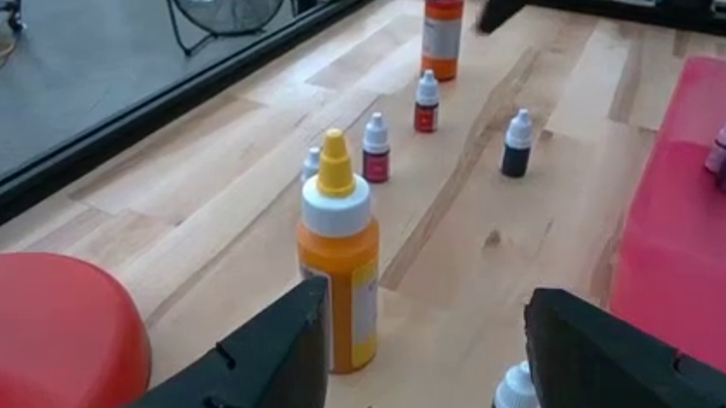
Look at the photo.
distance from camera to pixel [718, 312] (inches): 12
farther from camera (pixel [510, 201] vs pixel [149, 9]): pixel [149, 9]
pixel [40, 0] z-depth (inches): 97
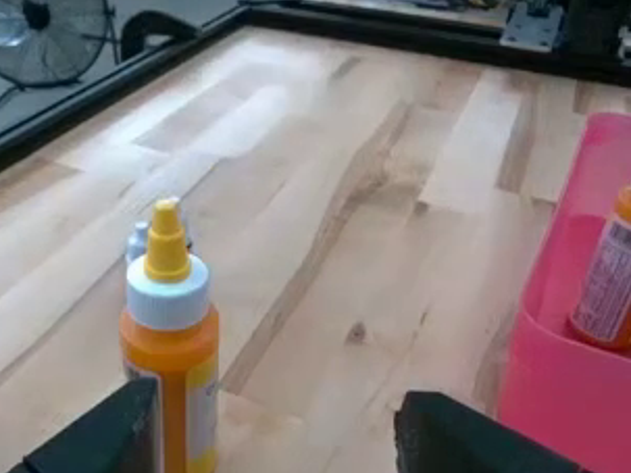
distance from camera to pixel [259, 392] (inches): 13
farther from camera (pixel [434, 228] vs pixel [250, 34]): pixel [250, 34]
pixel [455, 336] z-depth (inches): 15
